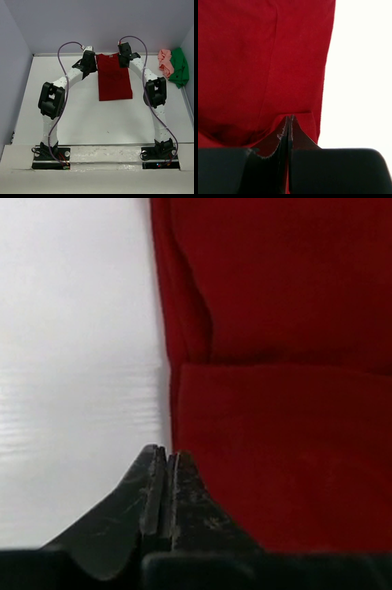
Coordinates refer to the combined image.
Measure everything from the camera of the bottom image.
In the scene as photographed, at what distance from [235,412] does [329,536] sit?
76 mm

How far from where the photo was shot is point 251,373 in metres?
0.259

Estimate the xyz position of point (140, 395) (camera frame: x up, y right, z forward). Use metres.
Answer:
(-0.001, -0.027, 0.255)

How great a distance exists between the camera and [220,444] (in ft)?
0.835

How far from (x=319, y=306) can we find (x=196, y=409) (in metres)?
0.085

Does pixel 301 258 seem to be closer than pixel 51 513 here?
No

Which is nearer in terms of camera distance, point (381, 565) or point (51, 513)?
point (381, 565)

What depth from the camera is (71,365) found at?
248mm

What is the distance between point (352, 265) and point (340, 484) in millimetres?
114

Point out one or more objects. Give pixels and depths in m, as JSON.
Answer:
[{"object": "red shirt", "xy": [352, 272], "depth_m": 0.281}]

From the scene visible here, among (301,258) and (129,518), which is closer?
(129,518)

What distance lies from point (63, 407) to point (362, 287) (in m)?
0.165

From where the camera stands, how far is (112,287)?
254 mm

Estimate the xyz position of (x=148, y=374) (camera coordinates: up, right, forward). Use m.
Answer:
(0.009, -0.023, 0.257)

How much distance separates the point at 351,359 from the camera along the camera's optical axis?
277 mm

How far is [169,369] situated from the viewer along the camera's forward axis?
0.255 m

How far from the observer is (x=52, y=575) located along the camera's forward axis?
3.8 cm

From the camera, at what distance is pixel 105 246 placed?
0.831 ft
